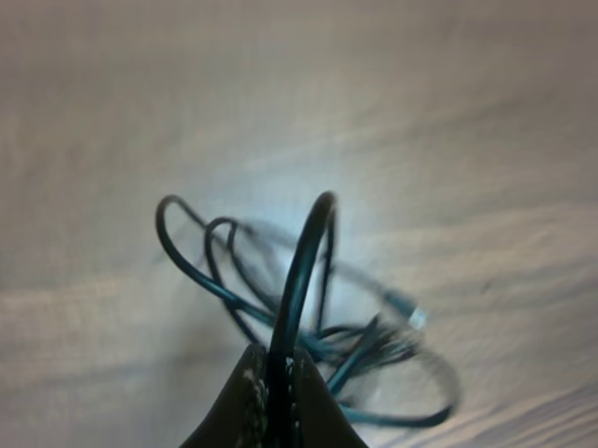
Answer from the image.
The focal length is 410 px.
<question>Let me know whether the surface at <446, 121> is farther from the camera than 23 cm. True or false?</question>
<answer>true</answer>
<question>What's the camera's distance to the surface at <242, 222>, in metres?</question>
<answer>0.357 m</answer>
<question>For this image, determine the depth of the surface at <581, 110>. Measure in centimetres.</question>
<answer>44.2 cm</answer>
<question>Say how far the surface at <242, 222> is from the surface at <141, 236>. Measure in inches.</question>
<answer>3.4 in</answer>
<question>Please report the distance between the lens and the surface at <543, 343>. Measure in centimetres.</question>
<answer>37.4 cm</answer>
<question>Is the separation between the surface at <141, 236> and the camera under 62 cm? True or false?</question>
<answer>true</answer>
